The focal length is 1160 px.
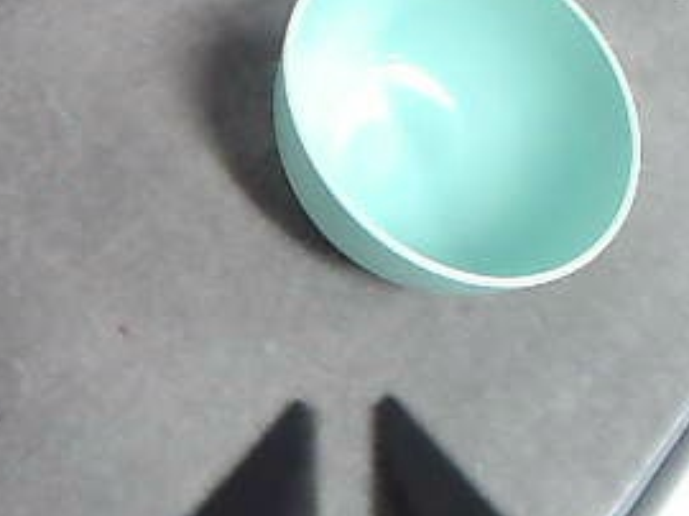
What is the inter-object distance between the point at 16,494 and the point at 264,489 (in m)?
0.234

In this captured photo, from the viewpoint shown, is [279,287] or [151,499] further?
[279,287]

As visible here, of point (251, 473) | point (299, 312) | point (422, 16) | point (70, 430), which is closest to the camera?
point (251, 473)

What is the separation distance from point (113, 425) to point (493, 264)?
0.127 m

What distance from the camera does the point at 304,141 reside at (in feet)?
1.063

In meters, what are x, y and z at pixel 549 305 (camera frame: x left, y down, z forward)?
(-0.071, 0.016, 0.405)

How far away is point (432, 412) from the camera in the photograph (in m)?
0.373

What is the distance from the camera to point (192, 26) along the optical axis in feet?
1.272

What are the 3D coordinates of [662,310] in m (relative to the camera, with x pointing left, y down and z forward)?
(-0.114, 0.019, 0.421)

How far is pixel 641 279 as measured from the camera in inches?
16.63

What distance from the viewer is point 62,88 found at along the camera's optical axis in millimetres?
362

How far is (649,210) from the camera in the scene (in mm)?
436

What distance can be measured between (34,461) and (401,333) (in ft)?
0.398

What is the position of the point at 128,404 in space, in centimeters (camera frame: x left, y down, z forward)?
(6.2, 4.2, 33.7)

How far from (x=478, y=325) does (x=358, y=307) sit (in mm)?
43

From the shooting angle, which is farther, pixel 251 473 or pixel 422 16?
pixel 422 16

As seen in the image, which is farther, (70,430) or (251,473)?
(70,430)

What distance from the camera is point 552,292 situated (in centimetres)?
40.7

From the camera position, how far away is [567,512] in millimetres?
378

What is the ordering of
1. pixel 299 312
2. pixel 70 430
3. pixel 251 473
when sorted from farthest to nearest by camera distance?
pixel 299 312, pixel 70 430, pixel 251 473

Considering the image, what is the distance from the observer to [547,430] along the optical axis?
38.6cm

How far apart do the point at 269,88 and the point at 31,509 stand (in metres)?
0.156

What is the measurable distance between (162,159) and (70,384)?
78 mm
